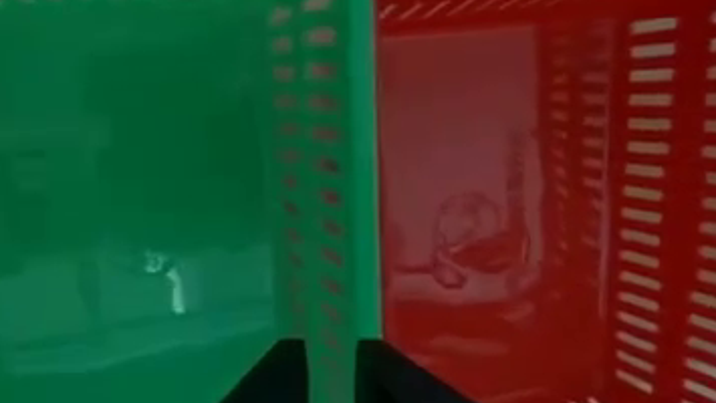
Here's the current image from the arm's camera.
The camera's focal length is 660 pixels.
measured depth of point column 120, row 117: 225 mm
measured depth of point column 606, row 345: 304 mm
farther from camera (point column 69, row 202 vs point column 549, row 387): Point column 549, row 387
